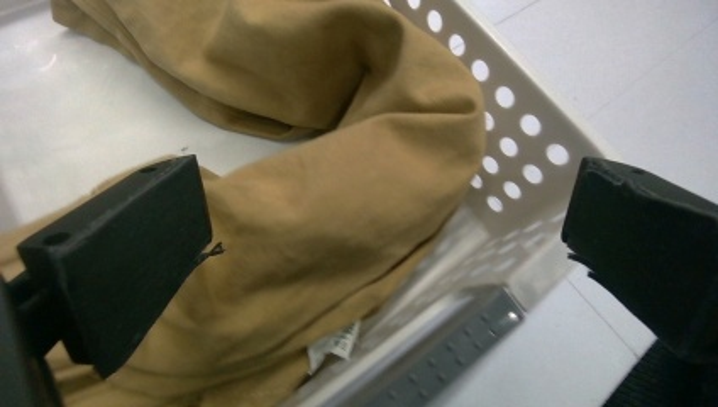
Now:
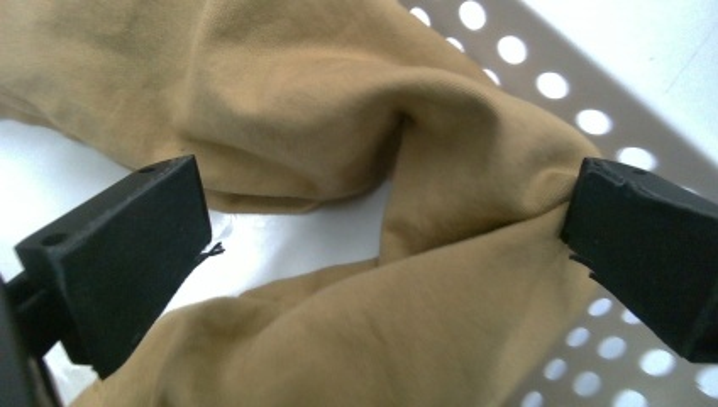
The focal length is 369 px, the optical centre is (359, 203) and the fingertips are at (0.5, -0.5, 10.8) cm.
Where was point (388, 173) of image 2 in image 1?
[345, 111]
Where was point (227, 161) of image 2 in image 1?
[233, 78]
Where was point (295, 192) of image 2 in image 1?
[279, 113]
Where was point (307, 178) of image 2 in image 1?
[286, 95]
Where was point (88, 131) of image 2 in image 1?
[146, 36]
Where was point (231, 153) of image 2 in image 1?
[237, 69]
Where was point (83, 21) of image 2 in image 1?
out of view
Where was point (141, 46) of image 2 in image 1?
out of view
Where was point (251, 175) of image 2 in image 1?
[248, 91]
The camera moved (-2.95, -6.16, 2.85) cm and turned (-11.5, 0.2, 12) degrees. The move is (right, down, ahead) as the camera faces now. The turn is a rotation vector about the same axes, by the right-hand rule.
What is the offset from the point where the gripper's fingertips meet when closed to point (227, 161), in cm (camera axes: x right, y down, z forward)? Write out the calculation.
Same point in image 1: (233, 78)
Lens distortion: small
Without the rotation = (233, 78) rotated by (11.5, -0.2, -12) degrees = (187, 22)
Disparity in y = 22 − 161 = -139 px
Pixels from centre = 22 − 203 = -181 px
Depth = (focal length × move down − pixels from centre × move ahead) / disparity = (369 × (-6.16) − (-181) × 2.85) / (-139) = (-2273.04 − (-515.85)) / (-139) = -1757.19 / (-139) = 12.6 cm
Right of the camera = (x − centre x) × depth / focal length = (227 − 359) × 12.6 / 369 = -4.5 cm
Down from the camera = (y − centre y) × depth / focal length = (161 − 203) × 12.6 / 369 = -1.4 cm
From the fingertips = (right, down, depth) − fingertips = (-4.5, -1.4, 12.6) − (0.5, -0.5, 10.8) = (-5.0, -0.9, 1.8) cm
Between the fingers? no
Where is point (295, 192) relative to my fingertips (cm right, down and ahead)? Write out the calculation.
Same point in image 1: (279, 113)
Lens distortion: small
Without the rotation = (279, 113) rotated by (11.5, -0.2, -12) degrees = (246, 51)
Disparity in y = 51 − 192 = -141 px
Pixels from centre = 51 − 203 = -152 px
Depth = (focal length × move down − pixels from centre × move ahead) / disparity = (369 × (-6.16) − (-152) × 2.85) / (-141) = (-2273.04 − (-433.2)) / (-141) = -1839.84 / (-141) = 13.0 cm
Right of the camera = (x − centre x) × depth / focal length = (295 − 359) × 13.0 / 369 = -2.3 cm
Down from the camera = (y − centre y) × depth / focal length = (192 − 203) × 13.0 / 369 = -0.4 cm
From the fingertips = (right, down, depth) − fingertips = (-2.3, -0.4, 13.0) − (0.5, -0.5, 10.8) = (-2.8, 0.1, 2.2) cm
Between the fingers? no
